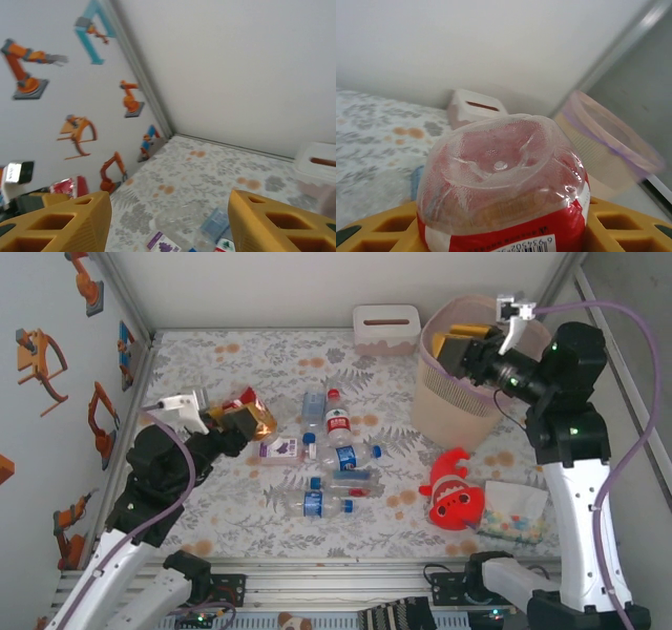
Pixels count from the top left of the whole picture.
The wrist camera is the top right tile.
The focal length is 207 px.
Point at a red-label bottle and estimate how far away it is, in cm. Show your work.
Location: (501, 178)
Edge pixels: (420, 182), (588, 182)
Span in the image = 588 − 420 = 168 px
Real span ≈ 5.5 cm
Depth = focal length × real span ÷ span in the image = 207 × 5.5 ÷ 168 = 6.8 cm
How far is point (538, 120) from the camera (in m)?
0.087
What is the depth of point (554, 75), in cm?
85.8
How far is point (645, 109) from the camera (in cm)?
78.8
